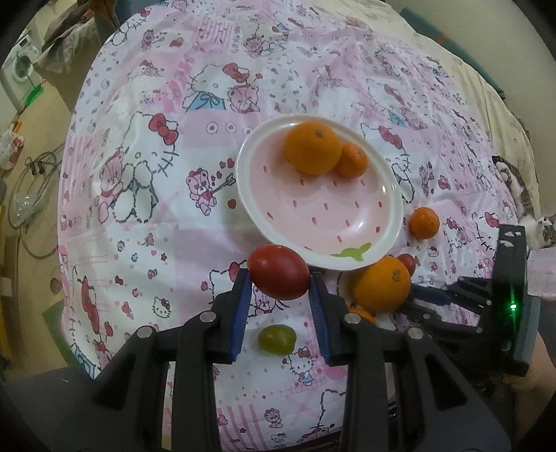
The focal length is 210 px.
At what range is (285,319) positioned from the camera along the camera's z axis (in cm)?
18.4

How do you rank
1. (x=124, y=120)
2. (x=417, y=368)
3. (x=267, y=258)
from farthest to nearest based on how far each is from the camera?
(x=124, y=120) > (x=267, y=258) > (x=417, y=368)

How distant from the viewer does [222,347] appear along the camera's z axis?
0.064m

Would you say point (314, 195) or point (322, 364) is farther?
point (314, 195)

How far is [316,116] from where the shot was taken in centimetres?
25.4

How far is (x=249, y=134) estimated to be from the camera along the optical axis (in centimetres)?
21.7

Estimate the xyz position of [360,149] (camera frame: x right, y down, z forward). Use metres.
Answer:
(0.098, -0.090, 0.236)

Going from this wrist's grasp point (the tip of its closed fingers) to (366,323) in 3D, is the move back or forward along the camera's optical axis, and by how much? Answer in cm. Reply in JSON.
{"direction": "back", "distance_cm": 5.8}

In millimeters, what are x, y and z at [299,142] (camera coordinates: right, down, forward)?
(20, -83, 209)

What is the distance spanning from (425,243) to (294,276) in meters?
0.239

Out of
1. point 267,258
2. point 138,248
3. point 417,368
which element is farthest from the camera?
point 138,248

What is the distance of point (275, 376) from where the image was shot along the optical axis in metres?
0.155

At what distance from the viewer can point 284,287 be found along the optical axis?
0.113m

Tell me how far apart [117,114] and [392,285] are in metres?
0.378

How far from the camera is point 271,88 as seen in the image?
0.268 m

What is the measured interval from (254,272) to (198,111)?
0.709 feet

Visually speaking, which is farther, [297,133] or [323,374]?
[297,133]

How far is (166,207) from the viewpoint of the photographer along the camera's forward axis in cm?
17.7

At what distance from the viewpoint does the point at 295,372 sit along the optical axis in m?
0.159

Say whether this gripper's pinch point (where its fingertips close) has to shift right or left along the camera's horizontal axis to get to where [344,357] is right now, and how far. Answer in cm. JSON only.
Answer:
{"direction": "right", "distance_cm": 2.4}

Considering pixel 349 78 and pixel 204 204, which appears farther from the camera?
pixel 349 78

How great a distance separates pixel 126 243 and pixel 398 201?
0.297 m

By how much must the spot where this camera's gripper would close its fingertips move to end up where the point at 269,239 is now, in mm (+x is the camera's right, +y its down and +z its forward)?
(-8, -21, 45)

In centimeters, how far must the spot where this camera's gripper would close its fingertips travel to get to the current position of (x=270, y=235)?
5.6

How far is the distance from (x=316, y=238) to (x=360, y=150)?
12.1 centimetres

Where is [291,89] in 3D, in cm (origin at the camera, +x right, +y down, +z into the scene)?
(1.7, -19.7, 27.3)

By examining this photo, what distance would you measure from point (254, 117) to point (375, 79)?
0.313 metres
